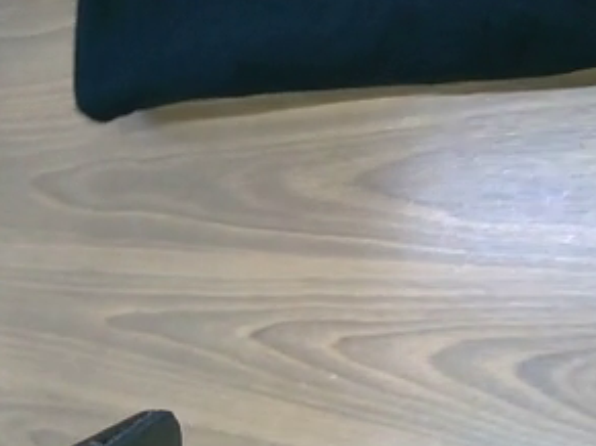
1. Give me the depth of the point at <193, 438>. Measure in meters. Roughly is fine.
approximately 0.37 m
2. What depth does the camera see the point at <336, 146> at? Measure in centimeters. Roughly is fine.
approximately 33 cm
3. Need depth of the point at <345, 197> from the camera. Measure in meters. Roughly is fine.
approximately 0.32 m
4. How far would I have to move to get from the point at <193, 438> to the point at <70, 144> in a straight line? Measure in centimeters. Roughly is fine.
approximately 17 cm
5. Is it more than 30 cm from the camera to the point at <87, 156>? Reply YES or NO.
YES
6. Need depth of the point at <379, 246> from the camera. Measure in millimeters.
approximately 311 mm
